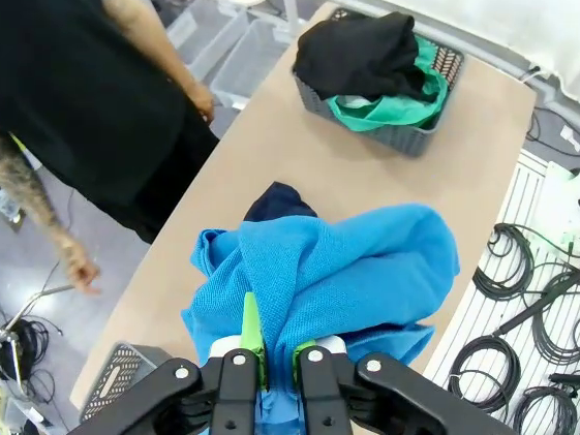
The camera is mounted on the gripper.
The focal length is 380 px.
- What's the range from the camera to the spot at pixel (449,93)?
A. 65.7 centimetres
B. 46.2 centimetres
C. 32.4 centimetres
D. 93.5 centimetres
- A.
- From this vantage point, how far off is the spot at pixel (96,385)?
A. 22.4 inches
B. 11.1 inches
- A.
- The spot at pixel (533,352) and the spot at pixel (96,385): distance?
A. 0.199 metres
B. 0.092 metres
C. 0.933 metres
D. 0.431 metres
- C.
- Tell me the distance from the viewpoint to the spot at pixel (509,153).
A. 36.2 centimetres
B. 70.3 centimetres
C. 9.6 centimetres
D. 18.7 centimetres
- B.
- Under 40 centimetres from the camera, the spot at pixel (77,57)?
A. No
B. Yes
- A.
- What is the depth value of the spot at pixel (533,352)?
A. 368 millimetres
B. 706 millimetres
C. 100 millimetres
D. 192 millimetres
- B.
